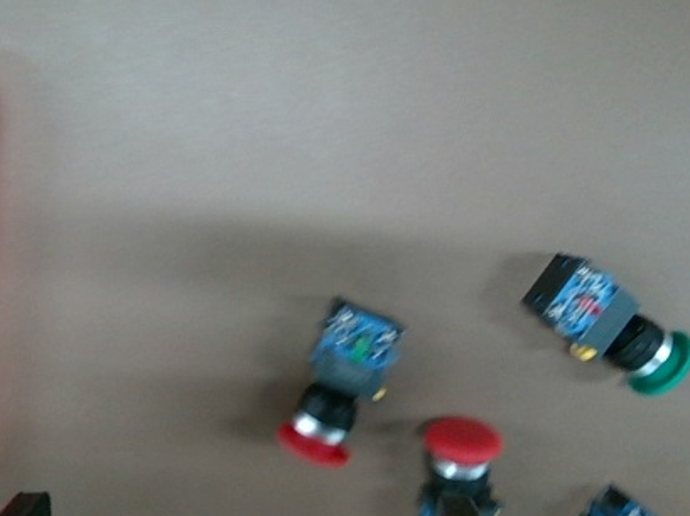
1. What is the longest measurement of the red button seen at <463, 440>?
3.9 centimeters
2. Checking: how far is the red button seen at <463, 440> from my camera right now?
32.8 centimeters
